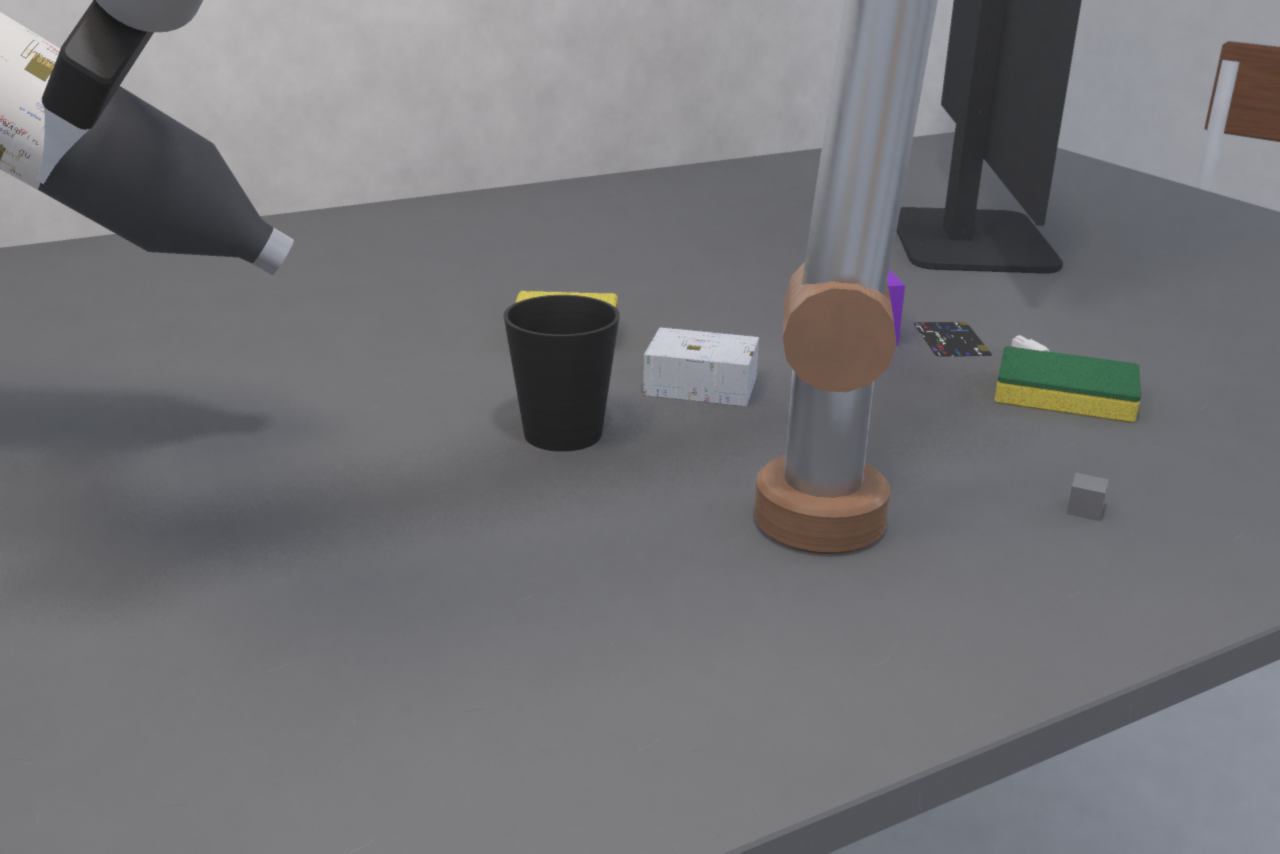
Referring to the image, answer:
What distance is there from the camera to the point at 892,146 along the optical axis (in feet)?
2.40

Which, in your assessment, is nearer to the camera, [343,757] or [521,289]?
[343,757]

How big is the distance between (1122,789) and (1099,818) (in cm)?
7.5

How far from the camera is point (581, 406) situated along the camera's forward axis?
947 millimetres

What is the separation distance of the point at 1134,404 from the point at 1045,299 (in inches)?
11.78

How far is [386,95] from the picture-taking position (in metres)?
1.53

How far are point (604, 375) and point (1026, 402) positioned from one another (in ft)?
1.21

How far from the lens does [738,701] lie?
2.280ft

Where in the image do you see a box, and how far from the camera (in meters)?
(701,366), 1.038 meters

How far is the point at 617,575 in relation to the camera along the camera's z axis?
2.653 ft

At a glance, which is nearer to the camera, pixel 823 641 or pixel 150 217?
pixel 823 641

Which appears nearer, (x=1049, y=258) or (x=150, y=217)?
(x=150, y=217)

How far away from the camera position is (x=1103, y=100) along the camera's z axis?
11.906 feet

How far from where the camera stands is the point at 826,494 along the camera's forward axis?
835 millimetres

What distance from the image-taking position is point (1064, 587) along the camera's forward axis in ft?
2.64

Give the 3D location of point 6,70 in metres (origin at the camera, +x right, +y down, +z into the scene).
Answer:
(-0.394, -0.221, 0.769)

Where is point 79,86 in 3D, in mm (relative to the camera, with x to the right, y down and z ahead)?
(-297, -181, 657)

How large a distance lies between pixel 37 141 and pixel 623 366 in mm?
512

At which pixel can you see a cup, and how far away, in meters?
[562, 367], 0.924 meters
